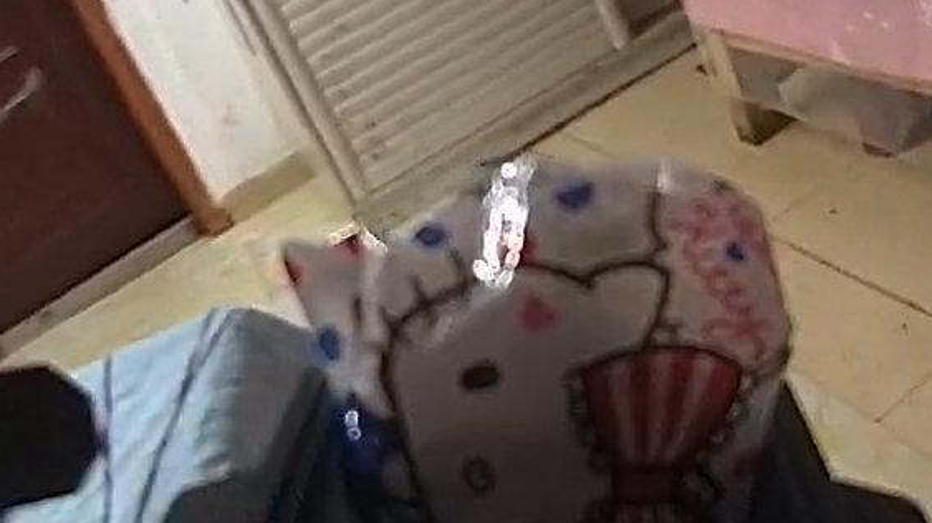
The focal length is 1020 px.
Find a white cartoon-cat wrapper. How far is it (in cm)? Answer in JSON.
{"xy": [558, 364], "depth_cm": 9.7}
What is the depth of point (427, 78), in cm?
226.4
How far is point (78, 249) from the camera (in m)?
2.66
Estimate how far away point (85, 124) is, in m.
2.61
